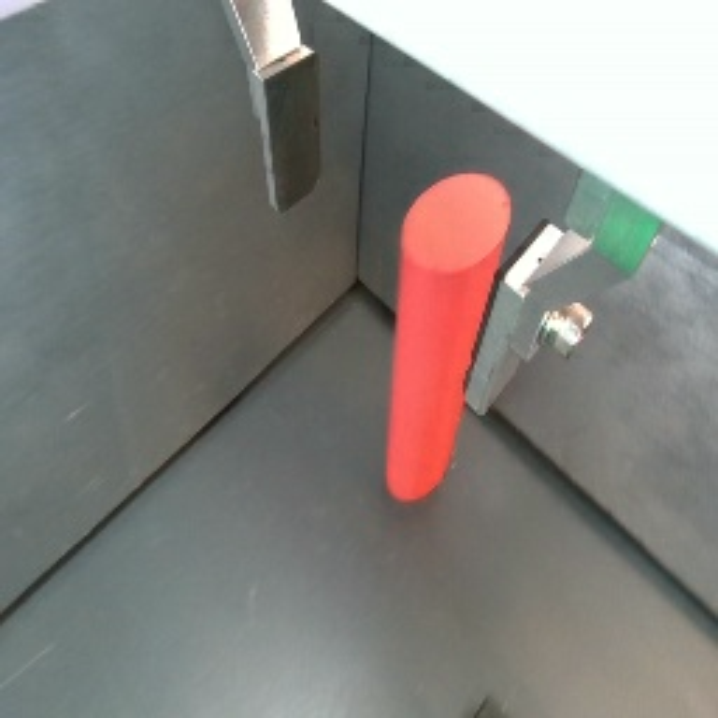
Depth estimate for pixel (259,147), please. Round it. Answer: 31 cm.
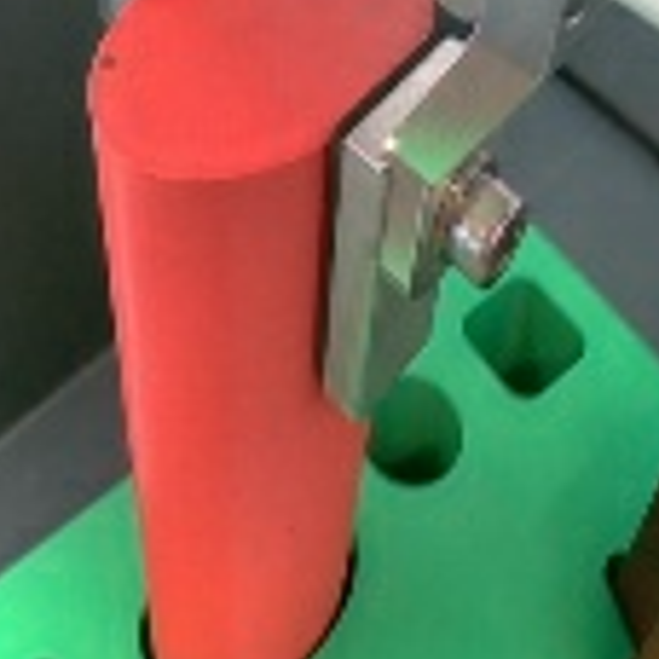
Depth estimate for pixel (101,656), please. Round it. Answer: 18 cm.
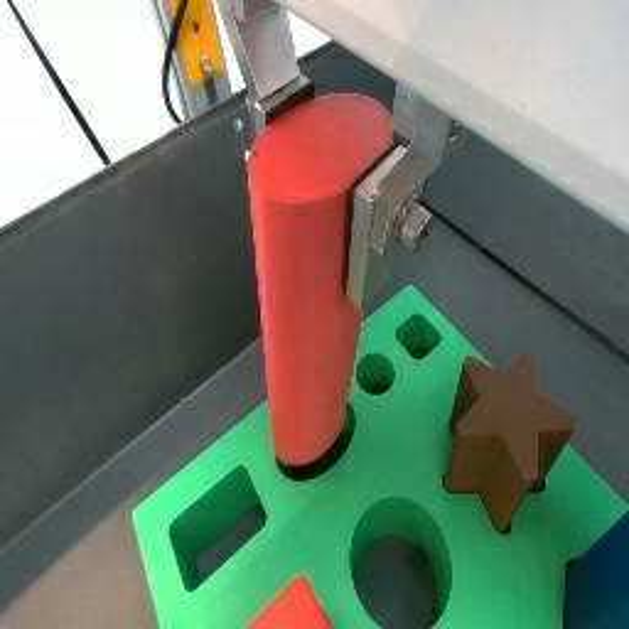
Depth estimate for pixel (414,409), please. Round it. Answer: 25 cm.
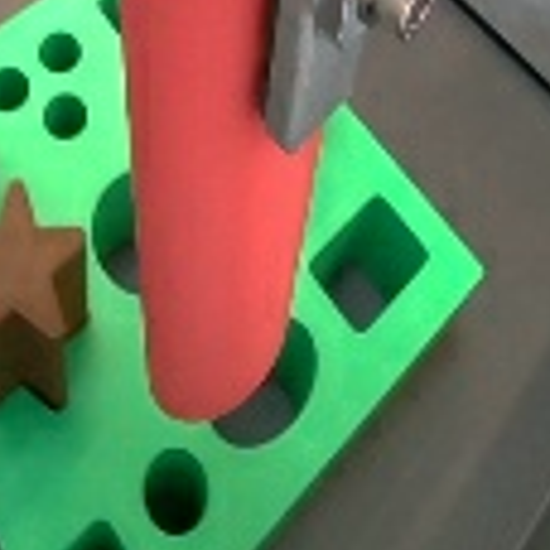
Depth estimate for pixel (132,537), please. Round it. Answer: 30 cm.
